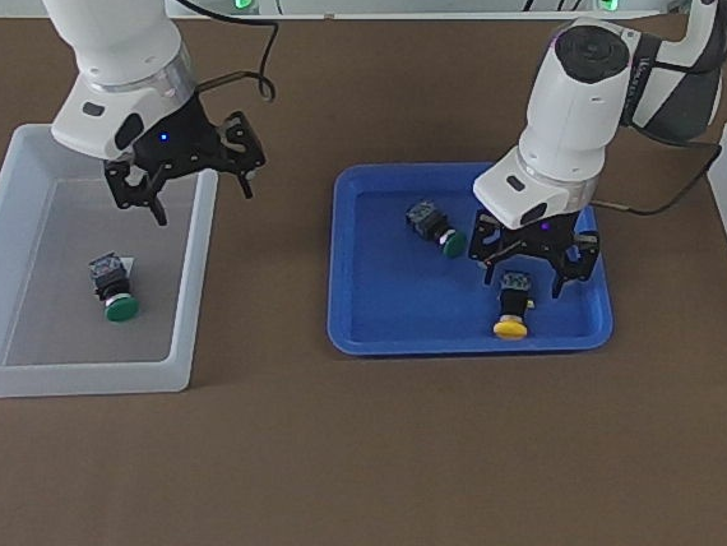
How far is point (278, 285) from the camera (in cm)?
96.5
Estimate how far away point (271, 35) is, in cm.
121.7
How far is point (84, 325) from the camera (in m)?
0.93
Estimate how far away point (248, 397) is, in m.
0.88
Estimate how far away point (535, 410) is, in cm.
88.0
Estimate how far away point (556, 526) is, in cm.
80.9
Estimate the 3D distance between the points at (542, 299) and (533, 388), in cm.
11.0
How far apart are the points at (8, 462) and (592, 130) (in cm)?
70.2
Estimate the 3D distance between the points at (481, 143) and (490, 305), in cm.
25.3
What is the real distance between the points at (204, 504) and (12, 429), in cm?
23.5
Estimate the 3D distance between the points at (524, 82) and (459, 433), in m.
0.53
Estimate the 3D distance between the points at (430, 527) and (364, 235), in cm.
35.7
